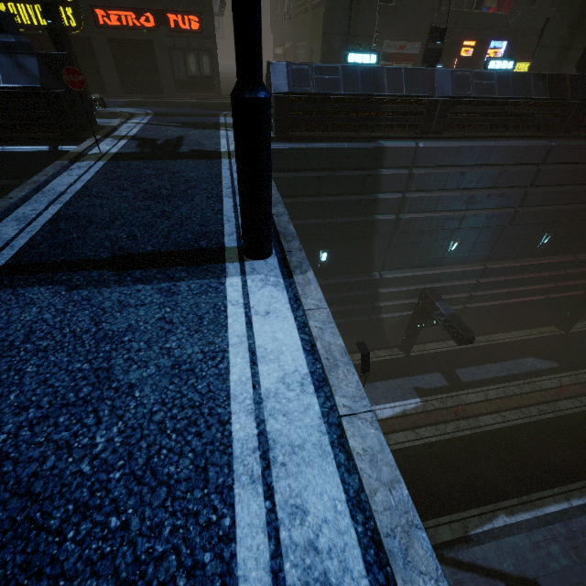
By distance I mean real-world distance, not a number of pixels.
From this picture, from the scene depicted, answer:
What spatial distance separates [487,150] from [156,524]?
14.6m

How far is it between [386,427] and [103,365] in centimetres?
1494

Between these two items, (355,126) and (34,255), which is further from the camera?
(355,126)

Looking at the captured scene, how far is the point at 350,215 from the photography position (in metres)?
12.1

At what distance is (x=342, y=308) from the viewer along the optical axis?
1549 cm

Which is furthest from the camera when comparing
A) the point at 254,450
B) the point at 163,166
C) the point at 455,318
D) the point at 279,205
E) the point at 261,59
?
the point at 455,318

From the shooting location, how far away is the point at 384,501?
1870 millimetres

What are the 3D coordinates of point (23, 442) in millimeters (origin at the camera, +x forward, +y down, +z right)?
(2088, 1067, -1922)

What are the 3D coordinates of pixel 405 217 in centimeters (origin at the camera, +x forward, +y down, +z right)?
(1263, -326, 484)

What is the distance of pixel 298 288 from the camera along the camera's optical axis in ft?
11.6

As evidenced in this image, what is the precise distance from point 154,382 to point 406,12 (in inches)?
939

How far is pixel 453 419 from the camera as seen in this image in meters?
15.1

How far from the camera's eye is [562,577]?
1060 centimetres

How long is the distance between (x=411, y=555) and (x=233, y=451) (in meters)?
1.23

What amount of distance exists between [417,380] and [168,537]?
17504mm

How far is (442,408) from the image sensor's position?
1560 centimetres

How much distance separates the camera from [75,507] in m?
1.81

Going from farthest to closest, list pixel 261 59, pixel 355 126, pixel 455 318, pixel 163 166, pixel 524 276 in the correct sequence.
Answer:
pixel 524 276 → pixel 455 318 → pixel 355 126 → pixel 163 166 → pixel 261 59

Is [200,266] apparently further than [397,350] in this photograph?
No

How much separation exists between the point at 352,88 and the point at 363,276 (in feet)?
25.5

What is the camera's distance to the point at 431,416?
15.2m

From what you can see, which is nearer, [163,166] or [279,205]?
[279,205]

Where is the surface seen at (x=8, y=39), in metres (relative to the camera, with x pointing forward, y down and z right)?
(7.95, -6.87, -7.71)
